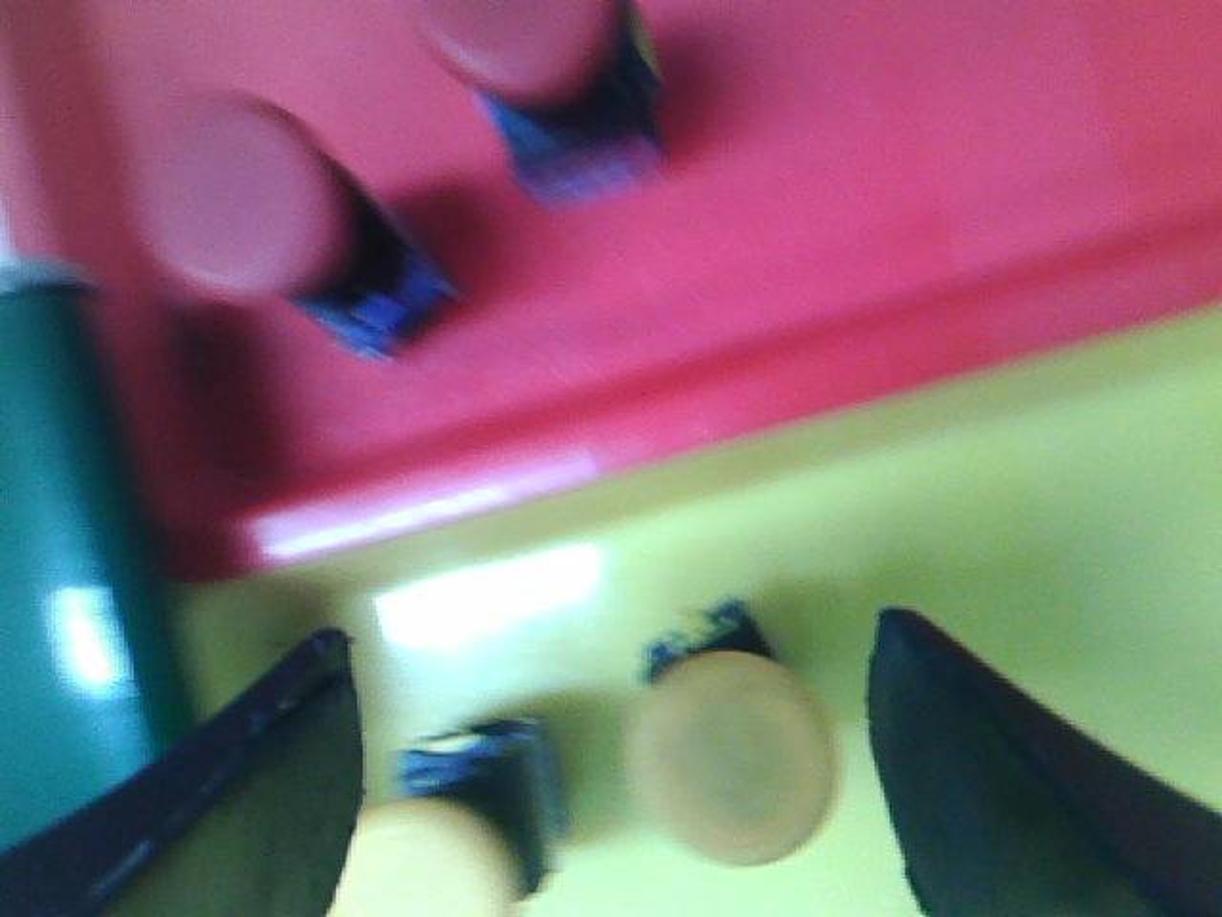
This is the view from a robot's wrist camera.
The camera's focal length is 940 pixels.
Q1. Can you tell me whether the red tray near x=909, y=195 or the yellow button near x=732, y=746 is closer to the camera?
A1. The yellow button

Q2. To grasp the yellow button near x=732, y=746, what opening width is needed? (in centimetres)
A2. ~4cm

Q3. If I drew a straight line from the yellow button near x=732, y=746 to the yellow tray near x=1033, y=505, how long would it be? (in centimetres)
A3. ~11cm

